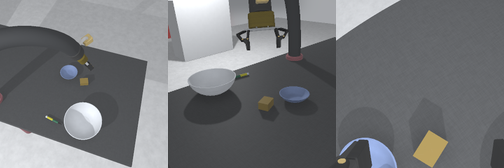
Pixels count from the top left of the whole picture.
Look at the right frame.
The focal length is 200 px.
| greater camera distance (the spot at pixel column 369, row 29, the block @ column 430, row 149) | The spot at pixel column 369, row 29 |
| the spot at pixel column 426, row 44 camera range | 37.3 centimeters |
| the spot at pixel column 342, row 124 range from camera | 33.8 centimeters |
| the spot at pixel column 476, row 67 distance from viewpoint | 35.3 centimeters |
